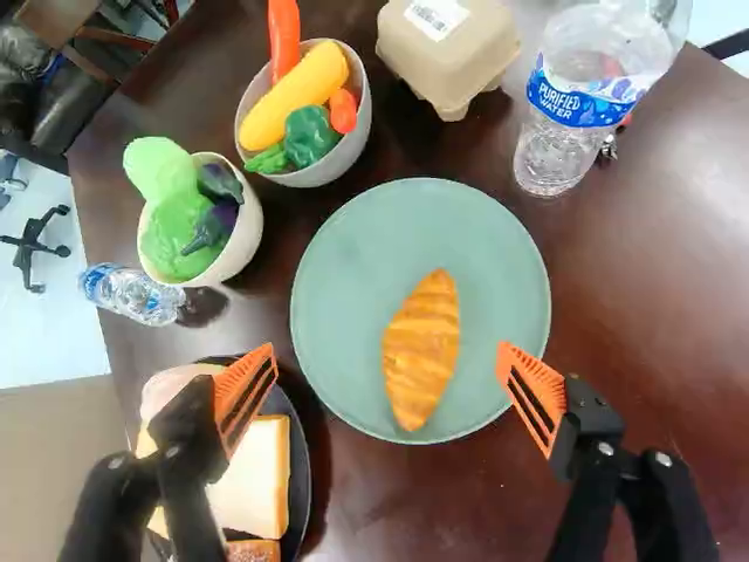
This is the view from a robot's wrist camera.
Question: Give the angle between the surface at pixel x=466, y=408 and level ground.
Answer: 16°

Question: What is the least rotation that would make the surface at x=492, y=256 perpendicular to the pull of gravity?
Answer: 12°

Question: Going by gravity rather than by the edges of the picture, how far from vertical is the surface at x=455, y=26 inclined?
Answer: 86°

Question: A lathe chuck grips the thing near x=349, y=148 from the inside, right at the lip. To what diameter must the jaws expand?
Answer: 15.7 cm

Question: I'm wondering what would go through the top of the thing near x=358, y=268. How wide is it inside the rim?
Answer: 23.5 cm

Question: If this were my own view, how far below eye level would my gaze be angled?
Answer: 65°

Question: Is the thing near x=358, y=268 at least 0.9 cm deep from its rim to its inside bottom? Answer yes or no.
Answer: yes

